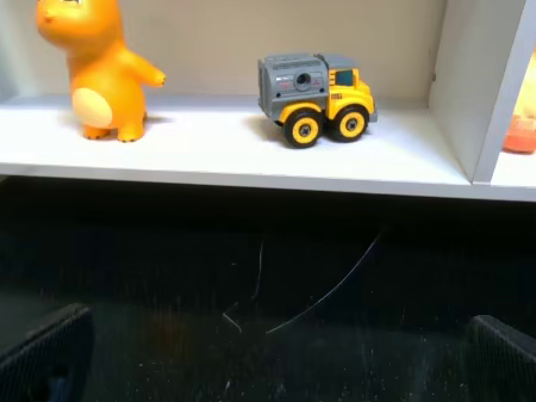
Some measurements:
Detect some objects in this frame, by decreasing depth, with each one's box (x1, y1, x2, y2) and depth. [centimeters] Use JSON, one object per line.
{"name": "orange dinosaur figurine", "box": [37, 0, 166, 142], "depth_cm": 33.2}
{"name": "yellow toy truck", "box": [258, 54, 378, 148], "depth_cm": 31.3}

